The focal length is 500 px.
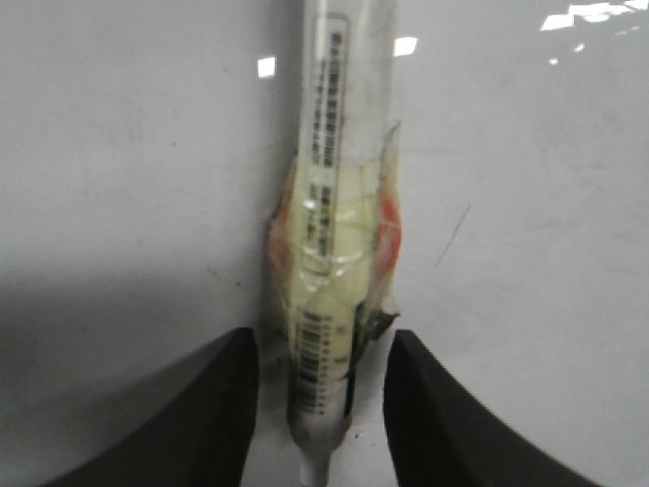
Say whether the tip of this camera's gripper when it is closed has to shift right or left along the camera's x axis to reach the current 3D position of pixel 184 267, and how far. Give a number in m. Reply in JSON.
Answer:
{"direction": "left", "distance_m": 0.031}

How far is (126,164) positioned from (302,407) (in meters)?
0.062

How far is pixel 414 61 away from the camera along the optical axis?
0.347 ft

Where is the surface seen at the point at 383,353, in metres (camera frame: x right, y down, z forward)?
(0.012, 0.026, 0.100)

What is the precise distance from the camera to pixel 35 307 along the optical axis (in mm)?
109

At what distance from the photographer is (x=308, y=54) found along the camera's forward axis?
85 millimetres

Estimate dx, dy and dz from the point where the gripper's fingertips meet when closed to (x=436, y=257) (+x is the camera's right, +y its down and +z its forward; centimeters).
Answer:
(2.8, -2.4, 0.9)

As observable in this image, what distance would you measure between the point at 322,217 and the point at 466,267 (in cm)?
5.4

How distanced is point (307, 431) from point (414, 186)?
0.194 ft

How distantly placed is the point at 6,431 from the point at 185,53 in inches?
3.82

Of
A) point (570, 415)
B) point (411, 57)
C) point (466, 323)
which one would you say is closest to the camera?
point (411, 57)

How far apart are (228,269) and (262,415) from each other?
3.5 centimetres

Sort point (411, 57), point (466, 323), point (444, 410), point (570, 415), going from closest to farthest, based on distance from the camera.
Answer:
point (444, 410) < point (411, 57) < point (466, 323) < point (570, 415)

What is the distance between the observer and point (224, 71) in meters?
0.099

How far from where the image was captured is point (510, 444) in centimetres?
7.1

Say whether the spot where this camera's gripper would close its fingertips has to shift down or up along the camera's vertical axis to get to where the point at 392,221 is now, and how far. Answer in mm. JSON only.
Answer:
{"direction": "up", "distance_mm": 33}

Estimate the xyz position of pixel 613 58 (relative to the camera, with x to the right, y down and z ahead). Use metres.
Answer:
(0.066, -0.037, 0.115)

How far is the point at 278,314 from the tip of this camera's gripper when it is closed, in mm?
16

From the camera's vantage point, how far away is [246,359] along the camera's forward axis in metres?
0.095

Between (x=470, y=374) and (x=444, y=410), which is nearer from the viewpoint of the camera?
(x=444, y=410)

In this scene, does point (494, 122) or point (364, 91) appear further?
point (494, 122)

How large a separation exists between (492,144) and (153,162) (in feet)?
0.248

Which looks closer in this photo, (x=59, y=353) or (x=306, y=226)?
(x=306, y=226)

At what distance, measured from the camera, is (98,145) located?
0.100 meters

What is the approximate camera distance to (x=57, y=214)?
0.103 m

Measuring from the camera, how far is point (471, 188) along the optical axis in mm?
120

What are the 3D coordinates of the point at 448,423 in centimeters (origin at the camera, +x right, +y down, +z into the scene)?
(1.9, 3.0, 7.6)
